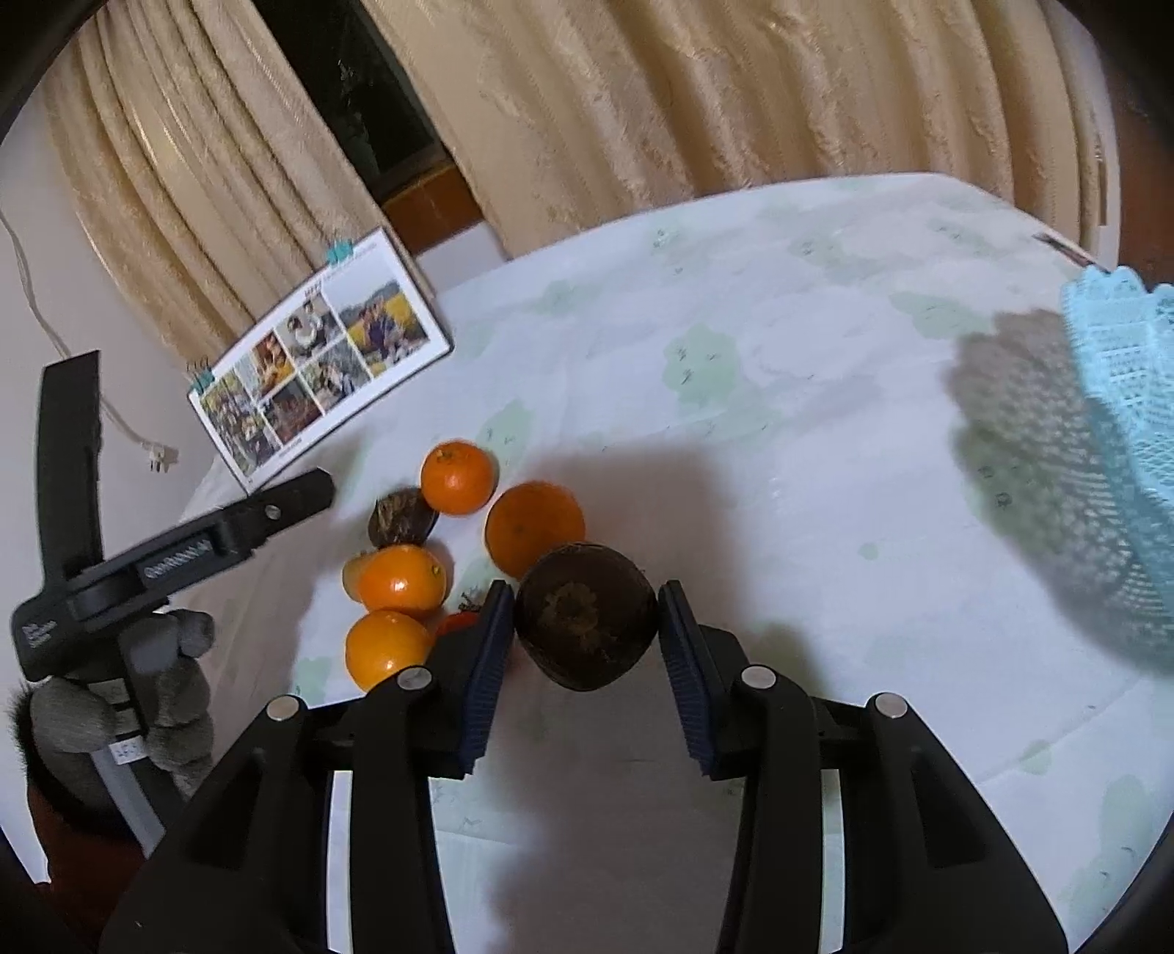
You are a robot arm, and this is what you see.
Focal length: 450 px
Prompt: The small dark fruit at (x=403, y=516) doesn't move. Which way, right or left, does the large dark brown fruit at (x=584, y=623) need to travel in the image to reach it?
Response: left

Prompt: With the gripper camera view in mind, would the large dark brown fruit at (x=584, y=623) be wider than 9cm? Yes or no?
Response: no

